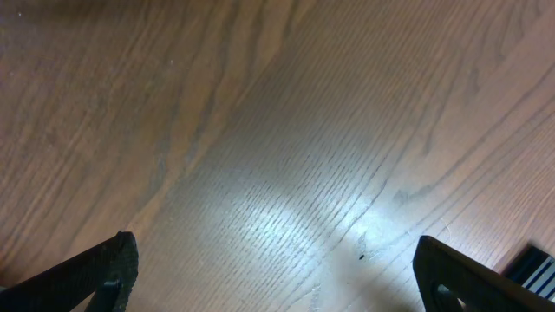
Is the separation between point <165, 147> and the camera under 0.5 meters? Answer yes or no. yes
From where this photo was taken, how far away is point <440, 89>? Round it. 0.26 meters
